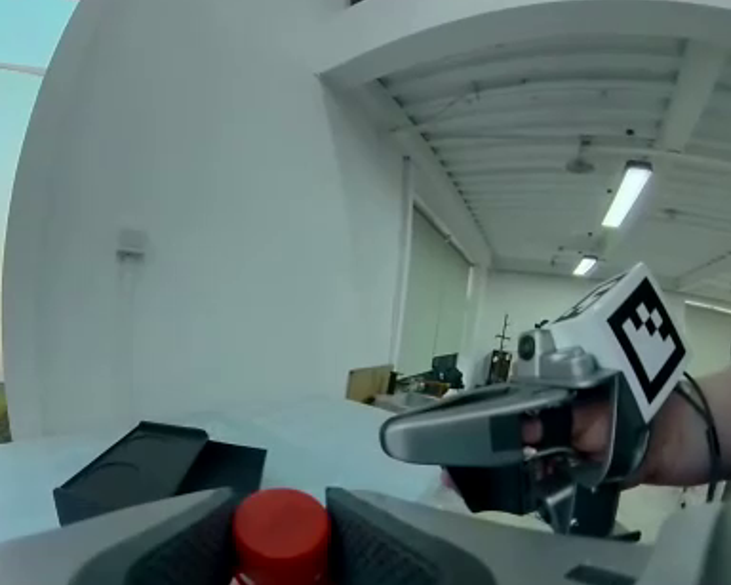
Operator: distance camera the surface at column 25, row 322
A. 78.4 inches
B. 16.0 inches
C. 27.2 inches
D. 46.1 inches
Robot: B.
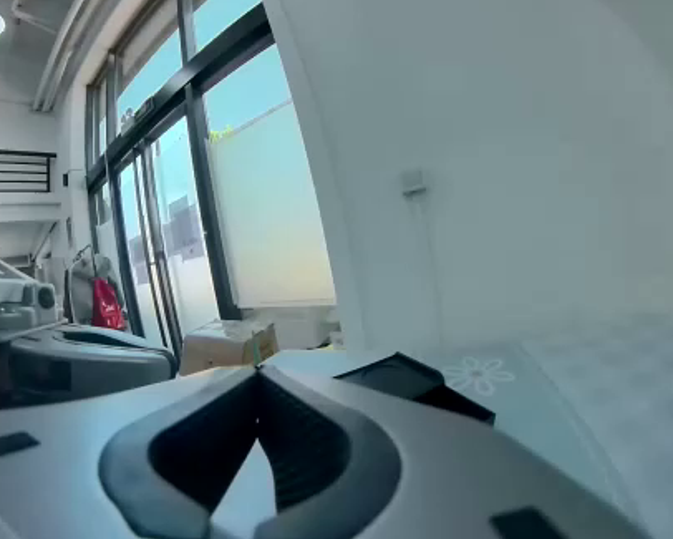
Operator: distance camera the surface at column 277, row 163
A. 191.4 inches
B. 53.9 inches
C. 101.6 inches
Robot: B.
